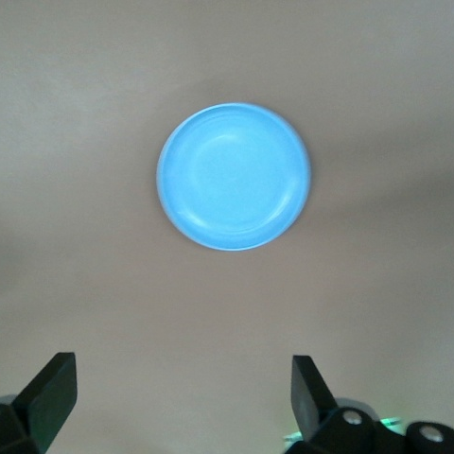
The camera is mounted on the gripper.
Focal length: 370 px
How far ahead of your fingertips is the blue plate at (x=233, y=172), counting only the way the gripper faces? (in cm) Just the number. 35.6
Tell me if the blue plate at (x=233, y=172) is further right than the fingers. yes
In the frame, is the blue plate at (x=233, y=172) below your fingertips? no
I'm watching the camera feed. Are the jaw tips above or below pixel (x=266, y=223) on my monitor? below
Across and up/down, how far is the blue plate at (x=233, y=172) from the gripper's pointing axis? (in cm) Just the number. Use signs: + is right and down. (4.4, -9.6)
